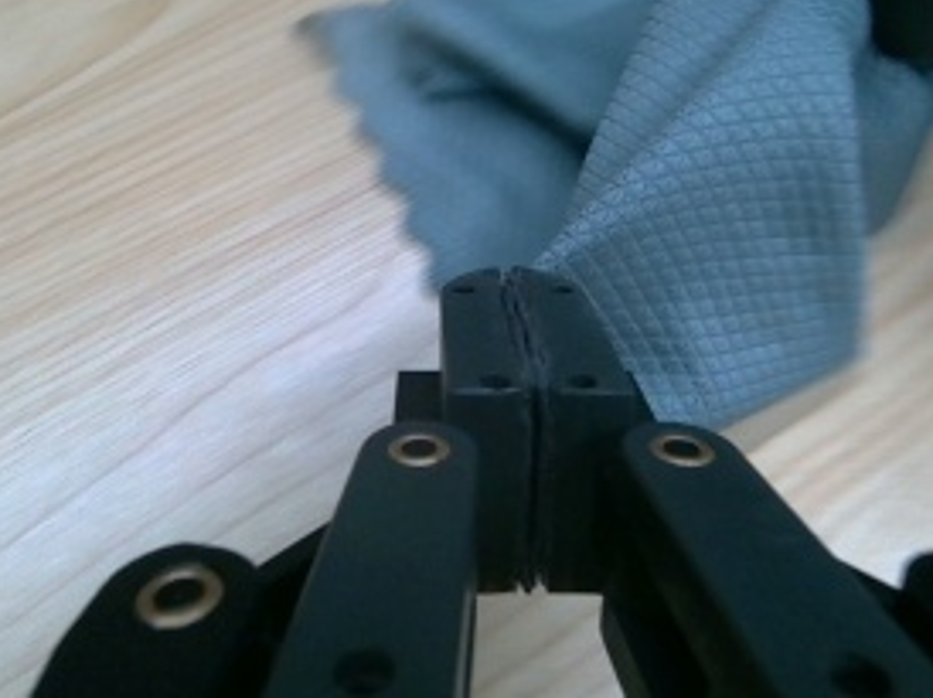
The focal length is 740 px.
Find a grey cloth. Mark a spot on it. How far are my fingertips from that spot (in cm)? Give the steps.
Where the fingertips would meet: pixel (495, 339), depth ≈ 11.4 cm
Grey cloth: pixel (645, 124), depth ≈ 11.5 cm
Ahead = object depth - fingertip depth = 11.5 - 11.4 = 0.1 cm
Right of the fingertips ≈ 2.3 cm
Down from the fingertips ≈ -3.3 cm
Distance = √(ahead² + right² + down²) = √(0.1² + 2.3² + (-3.3)²) = 4.0 cm
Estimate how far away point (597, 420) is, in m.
0.076
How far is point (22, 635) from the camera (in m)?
0.110
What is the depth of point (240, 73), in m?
0.169
